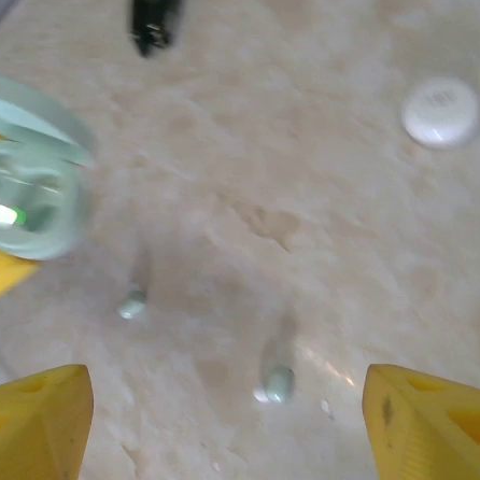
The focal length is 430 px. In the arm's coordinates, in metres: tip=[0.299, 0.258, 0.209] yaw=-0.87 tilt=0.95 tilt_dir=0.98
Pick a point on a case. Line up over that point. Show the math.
Case: at (15, 201)
Spot straight below the gripper: (340, 411)
Offset right in the picture ≈ -0.086 m
Offset up in the picture ≈ 0.067 m
Picture right, in the arm's axes = (cos(yaw), sin(yaw)) = (cos(-0.87), sin(-0.87)) = (0.645, -0.764)
Picture up, in the arm's axes = (-sin(yaw), cos(yaw)) = (0.764, 0.645)
Move = offset right * picture right + offset up * picture up = -0.086 * (0.645, -0.764) + 0.067 * (0.764, 0.645) = (-0.004, 0.109) m
New position = tip + move = (0.299, 0.258) + (-0.004, 0.109) = (0.295, 0.367) m
Length of the move = sqrt((-0.004)^2 + 0.109^2) = 0.109 m
Lined up to begin with (within 0.02 m)? 0.109 >= 0.02, so no
